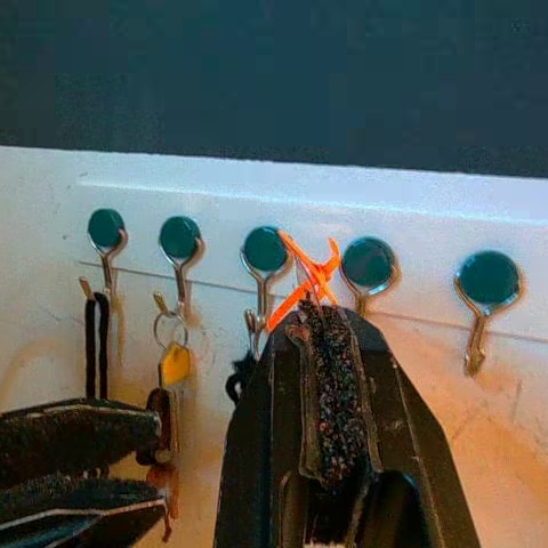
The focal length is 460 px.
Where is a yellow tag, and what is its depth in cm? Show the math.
Pixel: (176, 360)
Edge pixels: (175, 343), (175, 383)
Size in pixels = 383 − 343 = 40 px
Actual size ≈ 1.7 cm
Distance from the camera = focal length × actual size ÷ size in pixels = 460 × 1.7 ÷ 40 = 19.6 cm
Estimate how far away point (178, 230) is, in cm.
19.1
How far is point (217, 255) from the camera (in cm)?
18.5
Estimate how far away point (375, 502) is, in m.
0.07
